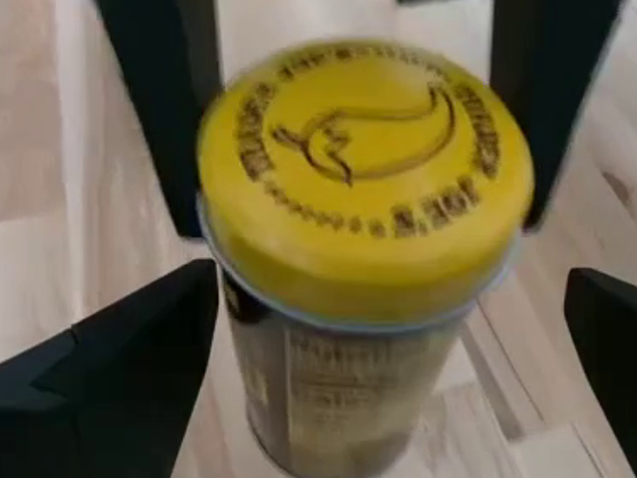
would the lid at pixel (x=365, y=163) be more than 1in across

yes

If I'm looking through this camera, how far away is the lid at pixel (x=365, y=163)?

around 7.3cm

